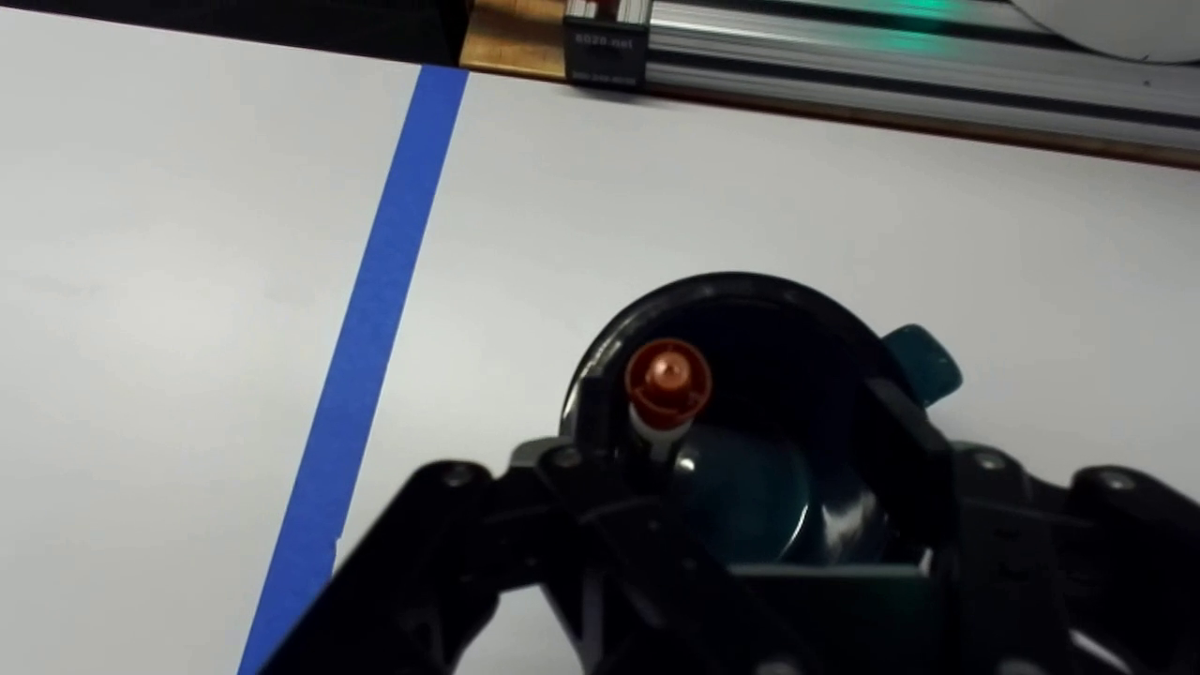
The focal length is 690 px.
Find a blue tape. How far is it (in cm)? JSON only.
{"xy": [319, 504], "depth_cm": 26.8}
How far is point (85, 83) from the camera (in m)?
0.332
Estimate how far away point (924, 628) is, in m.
0.086
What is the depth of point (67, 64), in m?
0.336
